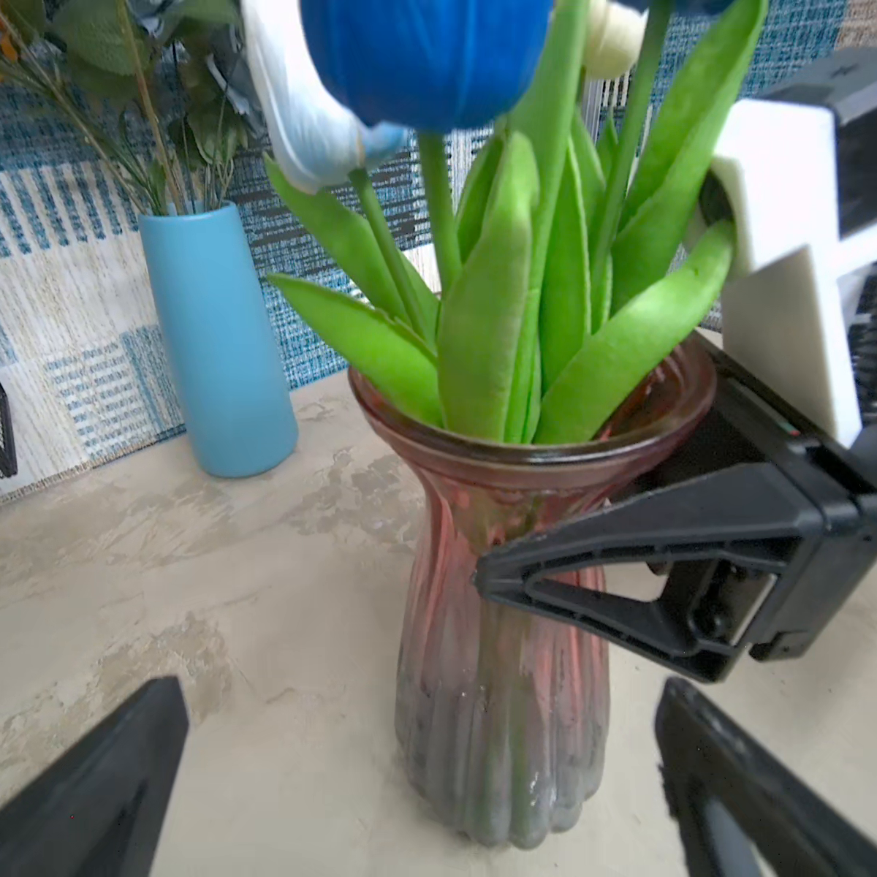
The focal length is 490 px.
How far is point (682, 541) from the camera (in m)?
0.12
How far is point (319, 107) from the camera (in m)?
0.11
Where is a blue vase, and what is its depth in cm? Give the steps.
Location: (220, 342)
Endpoints: (188, 215), (254, 474)
Size in pixels = sqrt((254 - 188)^2 + (474 - 215)^2) = 267 px
Physical size: about 20.8 cm
Distance from the camera = focal length * physical size / size in pixels = 490 * 20.8 / 267 = 38.2 cm
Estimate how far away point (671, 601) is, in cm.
15.2
